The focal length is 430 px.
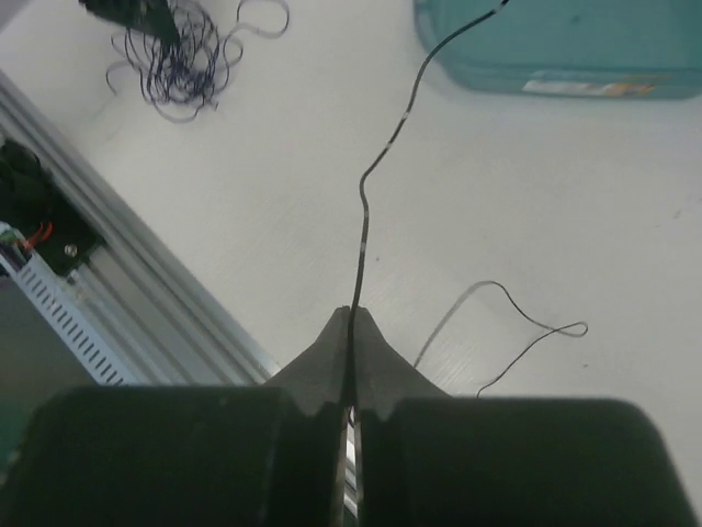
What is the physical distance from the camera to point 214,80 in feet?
1.753

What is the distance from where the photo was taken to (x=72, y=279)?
0.516 metres

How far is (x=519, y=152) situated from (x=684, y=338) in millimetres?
256

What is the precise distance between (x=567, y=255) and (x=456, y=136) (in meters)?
0.179

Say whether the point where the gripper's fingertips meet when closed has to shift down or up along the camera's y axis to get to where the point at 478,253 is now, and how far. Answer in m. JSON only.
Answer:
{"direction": "up", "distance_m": 0.035}

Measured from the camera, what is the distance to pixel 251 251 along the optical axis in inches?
19.52

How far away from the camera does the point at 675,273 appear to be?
1.442 feet

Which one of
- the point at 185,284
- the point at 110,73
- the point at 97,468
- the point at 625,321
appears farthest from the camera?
the point at 110,73

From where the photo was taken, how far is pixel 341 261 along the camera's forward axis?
482 millimetres

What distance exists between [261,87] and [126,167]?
196 millimetres

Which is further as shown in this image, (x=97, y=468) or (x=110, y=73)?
(x=110, y=73)

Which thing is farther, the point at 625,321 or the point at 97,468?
the point at 625,321

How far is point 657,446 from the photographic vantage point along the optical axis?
0.103 feet

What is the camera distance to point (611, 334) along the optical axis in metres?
0.438

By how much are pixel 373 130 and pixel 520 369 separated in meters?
0.312

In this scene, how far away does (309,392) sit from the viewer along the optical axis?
7.6 centimetres

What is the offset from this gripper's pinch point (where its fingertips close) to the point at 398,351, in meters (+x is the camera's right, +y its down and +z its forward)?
(0.051, 0.071, 0.311)

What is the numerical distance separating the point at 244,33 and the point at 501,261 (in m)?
0.426

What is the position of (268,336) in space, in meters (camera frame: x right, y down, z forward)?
(-0.094, 0.075, 0.479)

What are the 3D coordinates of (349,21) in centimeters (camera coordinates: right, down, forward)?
(-0.4, -30.7, 52.6)

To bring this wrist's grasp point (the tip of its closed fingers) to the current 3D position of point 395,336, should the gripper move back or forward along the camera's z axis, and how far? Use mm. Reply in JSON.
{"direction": "forward", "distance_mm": 313}

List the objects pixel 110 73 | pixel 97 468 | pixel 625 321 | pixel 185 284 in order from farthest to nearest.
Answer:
pixel 110 73
pixel 185 284
pixel 625 321
pixel 97 468

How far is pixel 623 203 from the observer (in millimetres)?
456

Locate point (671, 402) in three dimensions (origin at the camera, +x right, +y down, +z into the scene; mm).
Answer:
(318, 132, 422)

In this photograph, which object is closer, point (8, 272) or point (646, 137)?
point (646, 137)

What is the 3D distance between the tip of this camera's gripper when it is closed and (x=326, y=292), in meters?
0.330

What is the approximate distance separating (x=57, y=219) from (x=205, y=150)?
0.658ft
